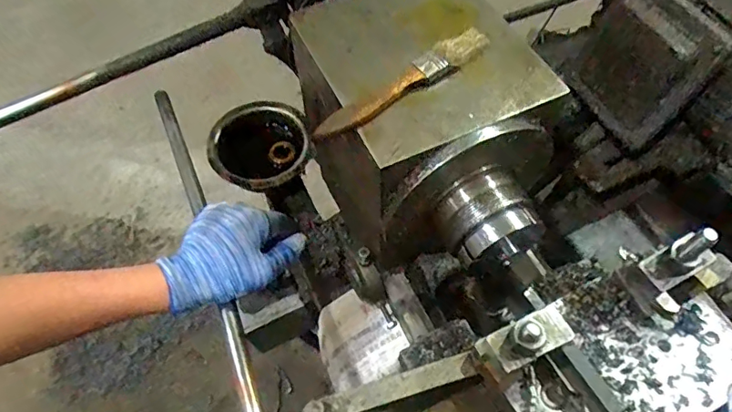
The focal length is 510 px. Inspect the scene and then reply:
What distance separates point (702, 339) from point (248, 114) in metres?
0.58

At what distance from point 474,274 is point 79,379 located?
1.18 meters

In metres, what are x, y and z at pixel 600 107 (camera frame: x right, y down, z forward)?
(0.260, -0.109, 0.562)

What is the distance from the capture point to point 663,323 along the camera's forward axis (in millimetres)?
377

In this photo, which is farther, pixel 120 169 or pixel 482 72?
pixel 120 169

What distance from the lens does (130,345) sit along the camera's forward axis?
1.32 m

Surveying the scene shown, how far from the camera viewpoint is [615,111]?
53.9 cm

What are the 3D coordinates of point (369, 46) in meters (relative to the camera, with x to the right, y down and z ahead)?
(0.003, -0.137, 0.438)

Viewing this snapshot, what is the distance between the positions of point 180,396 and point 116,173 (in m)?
0.83

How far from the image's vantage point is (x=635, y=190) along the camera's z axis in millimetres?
673

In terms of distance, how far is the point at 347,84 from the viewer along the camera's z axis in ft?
1.43

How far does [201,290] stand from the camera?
428mm

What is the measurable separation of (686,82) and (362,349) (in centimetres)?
41.5

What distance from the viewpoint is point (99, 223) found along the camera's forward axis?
1545 mm

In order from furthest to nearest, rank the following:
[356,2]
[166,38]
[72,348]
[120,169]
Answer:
[120,169] → [72,348] → [166,38] → [356,2]

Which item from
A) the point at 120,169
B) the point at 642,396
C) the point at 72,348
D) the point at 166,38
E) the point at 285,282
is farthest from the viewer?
the point at 120,169

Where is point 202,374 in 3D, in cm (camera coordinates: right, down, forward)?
(-41.7, 42.9, 129.5)

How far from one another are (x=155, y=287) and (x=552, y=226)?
480 mm

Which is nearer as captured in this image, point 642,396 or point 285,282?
point 642,396

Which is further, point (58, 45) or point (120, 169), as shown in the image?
point (120, 169)

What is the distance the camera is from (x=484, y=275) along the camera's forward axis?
0.53 metres

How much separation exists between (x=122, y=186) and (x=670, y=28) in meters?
1.63

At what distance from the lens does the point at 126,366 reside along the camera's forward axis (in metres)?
1.30
